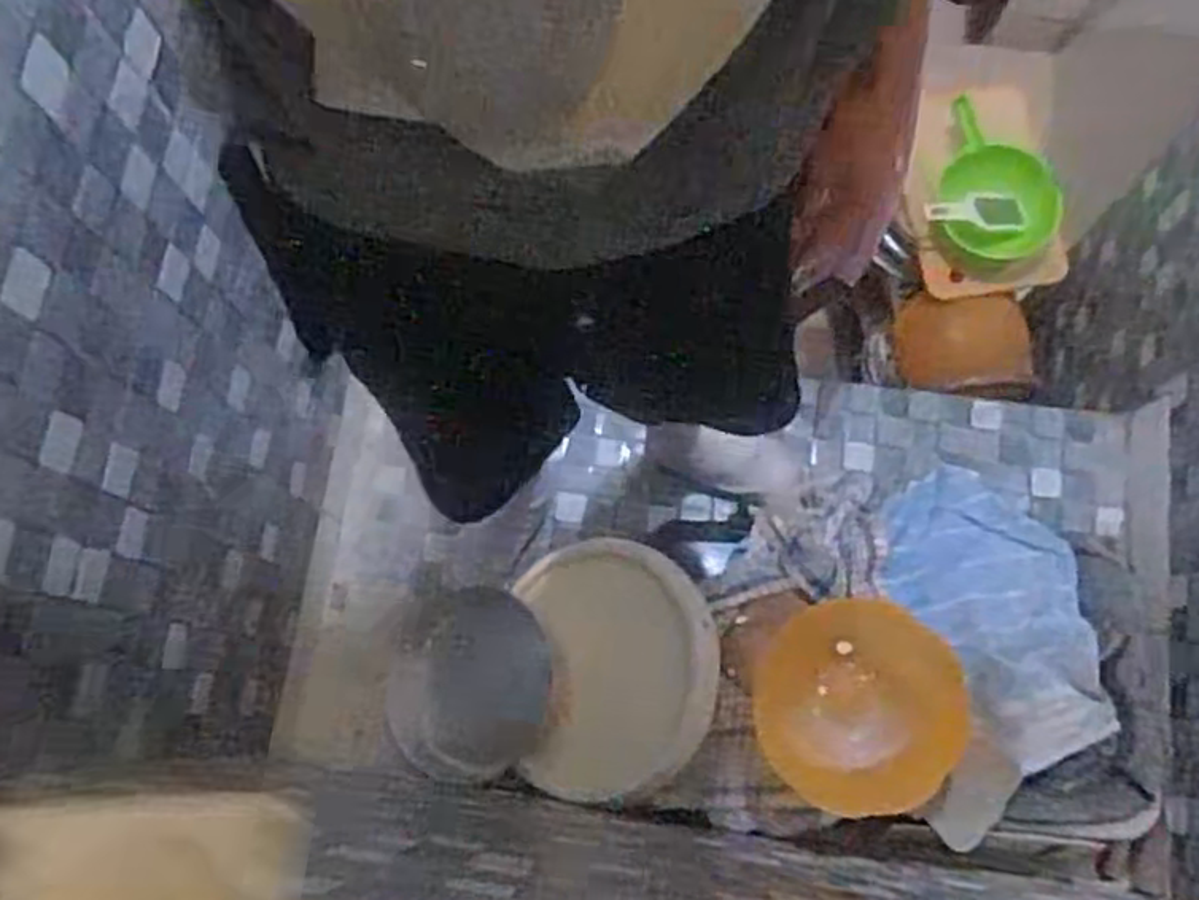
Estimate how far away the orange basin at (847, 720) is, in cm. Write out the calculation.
Edge pixels: (860, 596), (860, 818)
True size ≈ 24.7 cm
Size in pixels = 818 - 596 = 222 px
Focal length ≈ 1000 px
Depth = focal length · true size / size in pixels = 1000 · 24.7 / 222 = 111.3 cm
